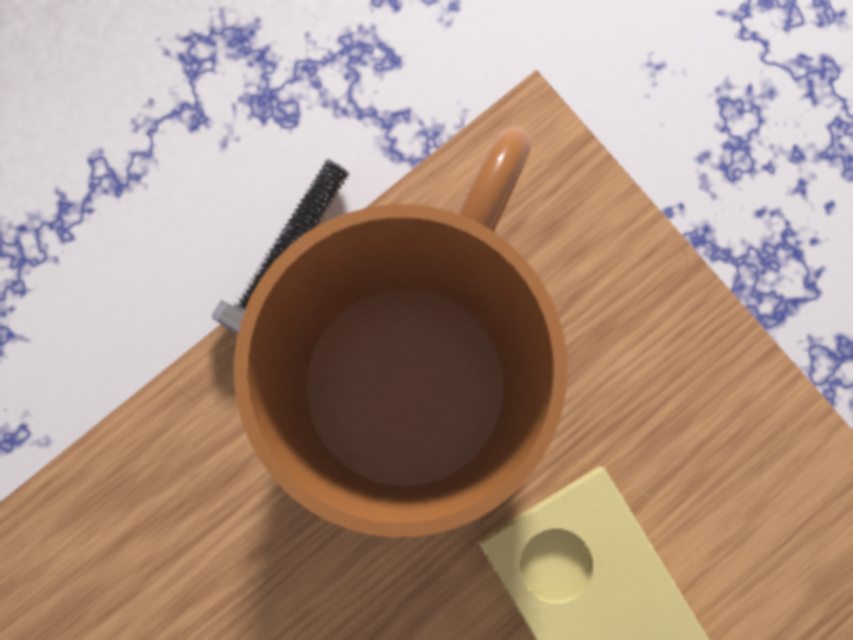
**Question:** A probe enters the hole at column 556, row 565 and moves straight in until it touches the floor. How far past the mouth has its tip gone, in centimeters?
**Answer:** ~0.6 centimetres

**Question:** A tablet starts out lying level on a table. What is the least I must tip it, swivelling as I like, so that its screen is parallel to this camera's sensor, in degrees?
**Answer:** ~7 deg

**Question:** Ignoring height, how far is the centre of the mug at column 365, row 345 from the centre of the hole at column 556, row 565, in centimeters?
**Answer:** ~7.4 centimetres

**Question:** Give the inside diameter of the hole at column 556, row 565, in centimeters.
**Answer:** ~2.3 centimetres

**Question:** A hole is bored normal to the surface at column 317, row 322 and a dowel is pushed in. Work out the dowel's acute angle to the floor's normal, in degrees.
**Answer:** ~81 deg

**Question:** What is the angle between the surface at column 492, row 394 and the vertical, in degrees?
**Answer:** ~90 deg

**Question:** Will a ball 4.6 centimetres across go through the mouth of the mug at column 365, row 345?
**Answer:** yes

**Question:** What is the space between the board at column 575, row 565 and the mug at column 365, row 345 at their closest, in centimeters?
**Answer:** ~1.8 centimetres

